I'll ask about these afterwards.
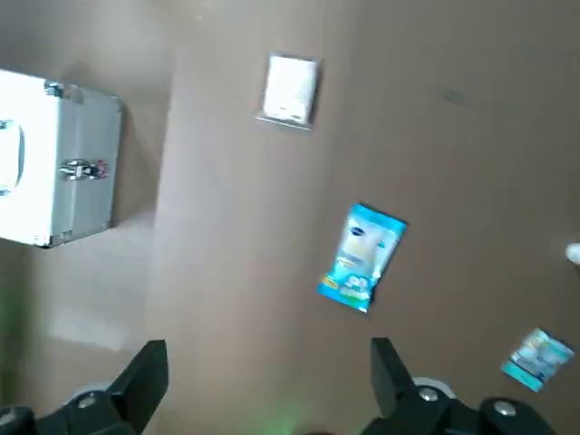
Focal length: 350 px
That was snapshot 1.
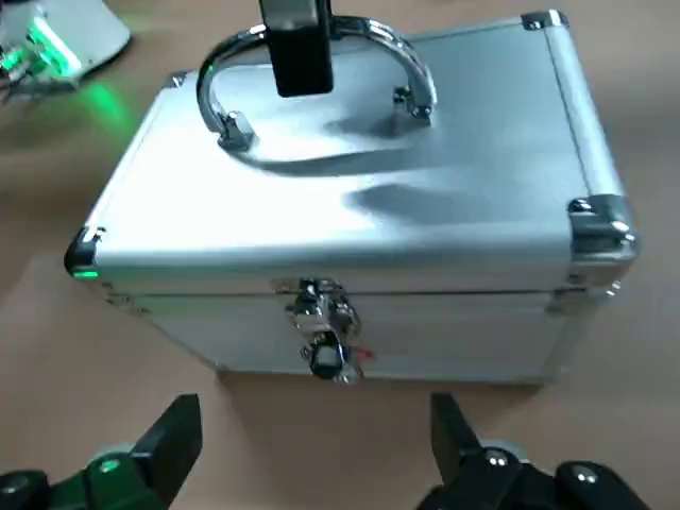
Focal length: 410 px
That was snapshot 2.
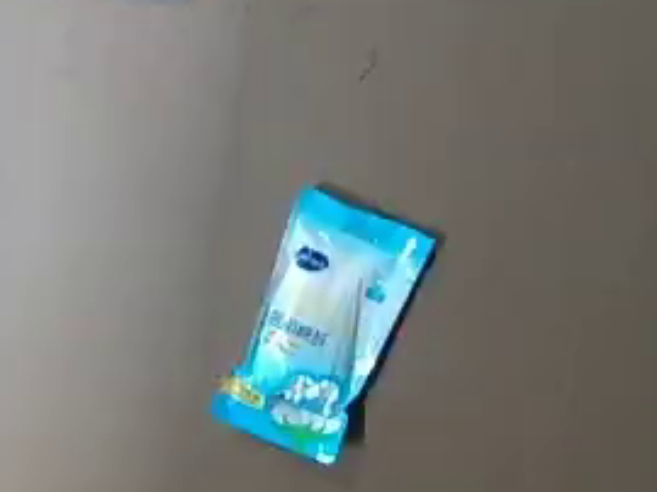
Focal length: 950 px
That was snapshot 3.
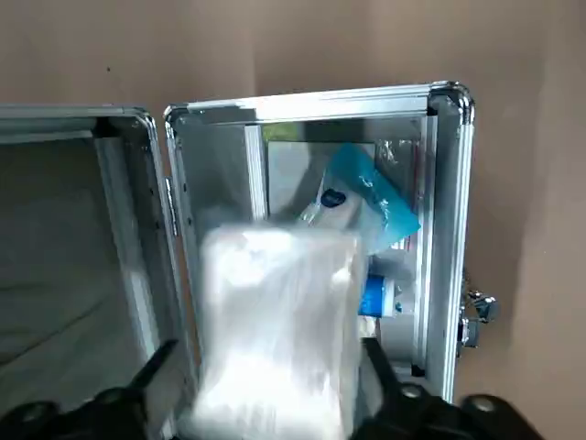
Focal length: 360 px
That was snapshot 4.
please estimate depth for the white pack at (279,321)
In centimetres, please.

16.9

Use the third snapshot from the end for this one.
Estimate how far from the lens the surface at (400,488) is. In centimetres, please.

24.6

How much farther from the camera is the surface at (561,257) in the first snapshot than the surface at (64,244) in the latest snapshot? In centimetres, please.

39.9

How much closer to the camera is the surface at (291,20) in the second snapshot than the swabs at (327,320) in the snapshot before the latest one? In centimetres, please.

50.4

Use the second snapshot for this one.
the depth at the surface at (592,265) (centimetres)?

14.6

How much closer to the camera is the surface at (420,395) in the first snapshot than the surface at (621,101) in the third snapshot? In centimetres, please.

51.5

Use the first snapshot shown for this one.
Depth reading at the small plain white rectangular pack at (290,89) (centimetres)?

57.0

